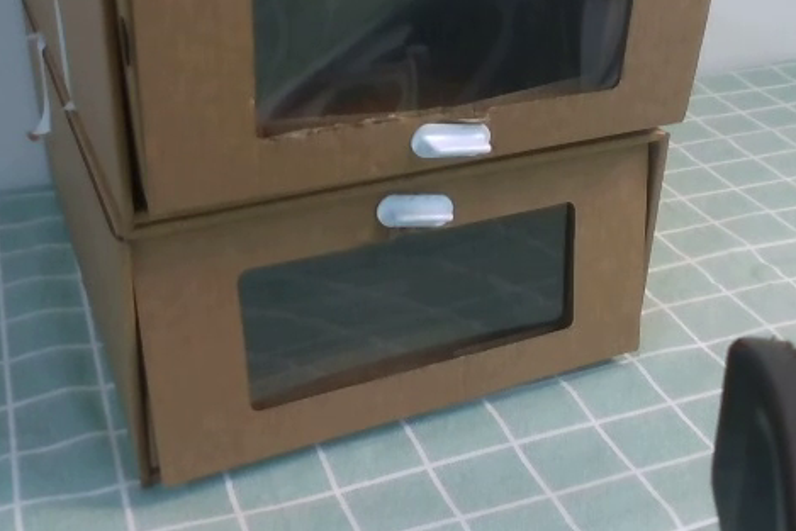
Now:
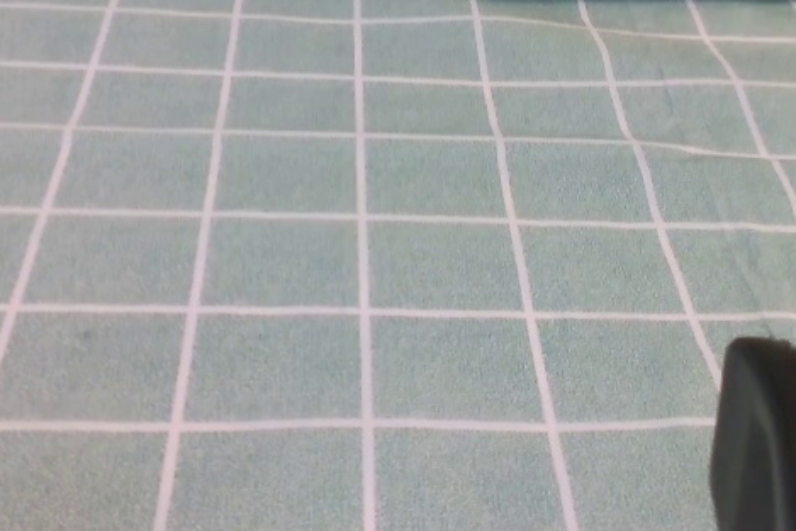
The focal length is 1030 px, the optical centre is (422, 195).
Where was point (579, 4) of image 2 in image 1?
[227, 484]
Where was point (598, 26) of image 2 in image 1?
[245, 508]
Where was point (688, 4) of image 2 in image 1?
[319, 455]
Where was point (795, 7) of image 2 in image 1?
[407, 432]
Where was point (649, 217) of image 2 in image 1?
out of view
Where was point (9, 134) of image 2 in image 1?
out of view
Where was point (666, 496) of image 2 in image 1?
out of view
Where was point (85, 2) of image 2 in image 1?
out of view
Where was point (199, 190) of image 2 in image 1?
out of view
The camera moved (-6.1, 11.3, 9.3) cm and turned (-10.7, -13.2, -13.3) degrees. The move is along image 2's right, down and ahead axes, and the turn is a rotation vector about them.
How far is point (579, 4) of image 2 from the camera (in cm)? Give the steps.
Match in image 1: (227, 484)
Lens distortion: small
Corrected for the turn = (227, 484) rotated by (10.7, 13.2, 13.3) degrees = (431, 259)
Disparity in y = 259 - 4 = 255 px
Pixels from centre = 259 - 195 = 64 px
Depth = (focal length · move down - pixels from centre · move ahead) / disparity = (1030 · 11.3 - 64 · 9.3) / 255 = (11639 - 595.2) / 255 = 11043.8 / 255 = 43.3 cm
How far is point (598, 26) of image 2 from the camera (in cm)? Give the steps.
Match in image 1: (245, 508)
Lens distortion: small
Corrected for the turn = (245, 508) rotated by (10.7, 13.2, 13.3) degrees = (443, 285)
Disparity in y = 285 - 26 = 259 px
Pixels from centre = 285 - 195 = 90 px
Depth = (focal length · move down - pixels from centre · move ahead) / disparity = (1030 · 11.3 - 90 · 9.3) / 259 = (11639 - 837) / 259 = 10802 / 259 = 41.7 cm
